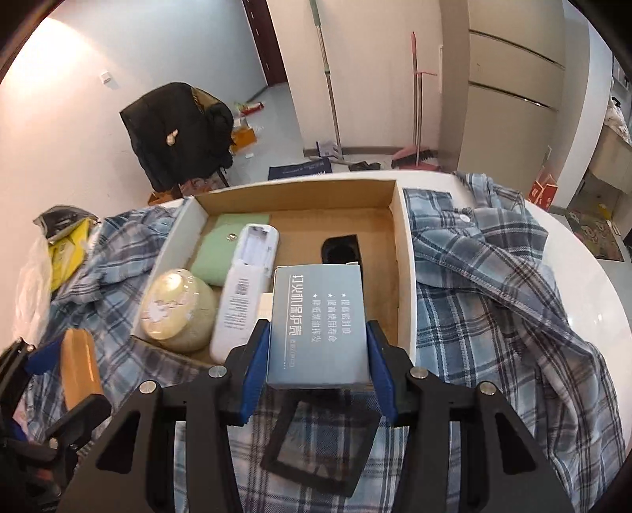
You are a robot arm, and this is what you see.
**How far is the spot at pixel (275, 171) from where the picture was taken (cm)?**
161.3

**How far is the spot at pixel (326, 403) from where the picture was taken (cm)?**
16.2

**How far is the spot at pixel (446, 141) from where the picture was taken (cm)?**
112.8

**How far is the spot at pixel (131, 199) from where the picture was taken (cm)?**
144.4

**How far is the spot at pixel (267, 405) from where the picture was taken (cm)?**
16.8

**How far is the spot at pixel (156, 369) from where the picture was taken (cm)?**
19.5

